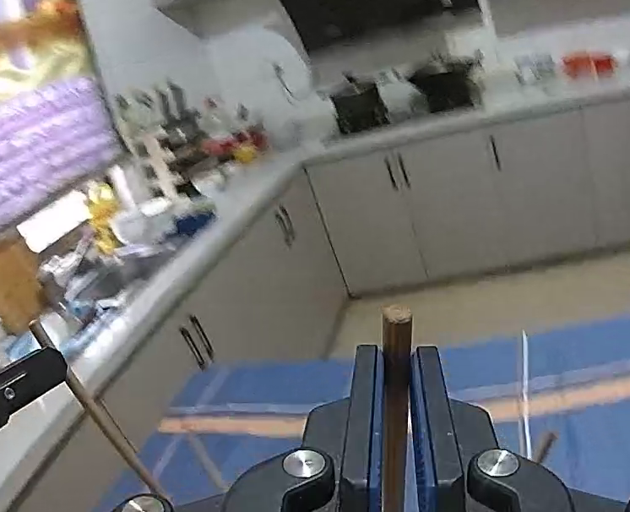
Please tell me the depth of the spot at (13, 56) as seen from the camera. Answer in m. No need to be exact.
Its depth is about 1.44 meters.
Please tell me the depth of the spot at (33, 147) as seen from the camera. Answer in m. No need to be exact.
Its depth is about 1.52 meters.
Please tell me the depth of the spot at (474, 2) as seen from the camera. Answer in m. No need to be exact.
Its depth is about 2.10 meters.
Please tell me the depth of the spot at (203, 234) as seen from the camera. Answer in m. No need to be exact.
Its depth is about 1.60 meters.
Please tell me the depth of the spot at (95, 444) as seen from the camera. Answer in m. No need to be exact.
Its depth is about 0.94 meters.
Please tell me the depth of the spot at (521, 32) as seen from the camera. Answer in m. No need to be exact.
Its depth is about 2.19 meters.
